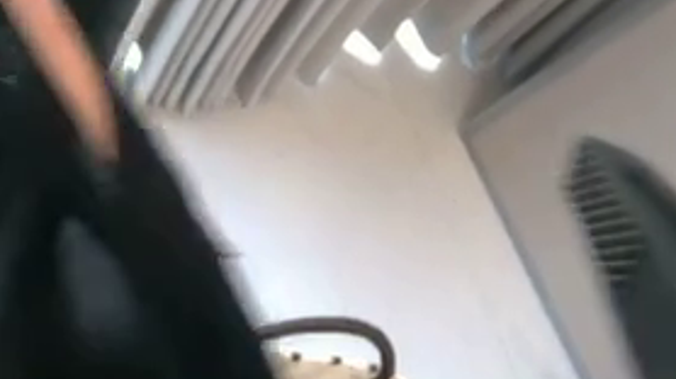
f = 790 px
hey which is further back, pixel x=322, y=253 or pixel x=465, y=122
pixel x=465, y=122
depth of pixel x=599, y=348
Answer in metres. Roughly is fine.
1.3 metres
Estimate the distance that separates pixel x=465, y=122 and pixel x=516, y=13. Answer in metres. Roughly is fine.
0.2 metres
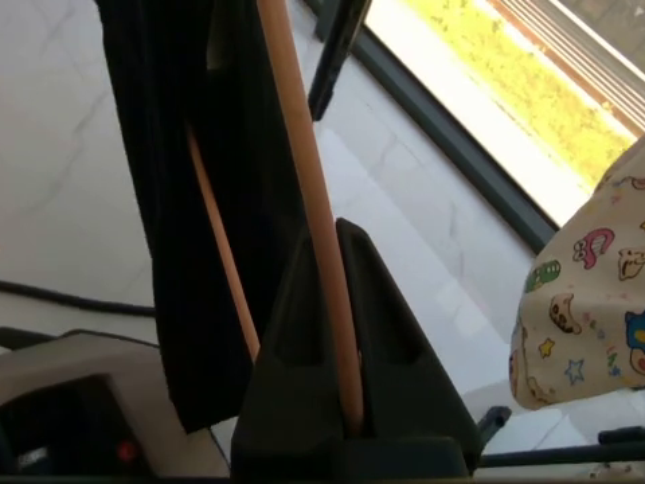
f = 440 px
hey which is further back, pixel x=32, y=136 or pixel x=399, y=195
pixel x=399, y=195
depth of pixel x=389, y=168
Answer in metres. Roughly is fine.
1.4 metres
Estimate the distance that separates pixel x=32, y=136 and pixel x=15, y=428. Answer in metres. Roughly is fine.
0.7 metres
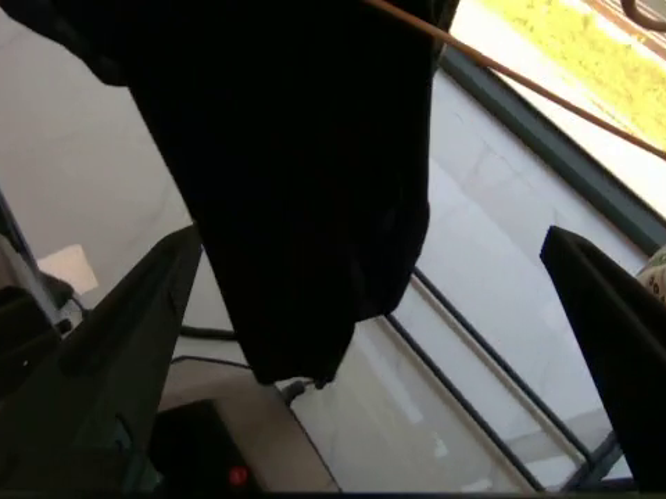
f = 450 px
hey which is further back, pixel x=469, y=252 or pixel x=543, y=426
pixel x=469, y=252
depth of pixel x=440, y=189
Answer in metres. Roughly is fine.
1.3 metres
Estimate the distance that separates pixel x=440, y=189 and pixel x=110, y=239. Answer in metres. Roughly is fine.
0.9 metres
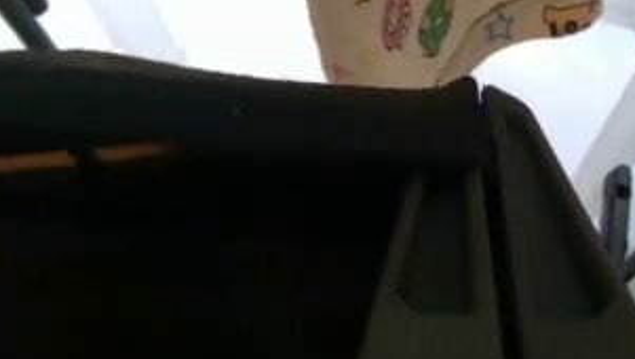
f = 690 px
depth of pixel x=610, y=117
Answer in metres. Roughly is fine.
1.1 metres
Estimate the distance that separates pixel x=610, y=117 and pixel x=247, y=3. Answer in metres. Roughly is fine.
0.7 metres
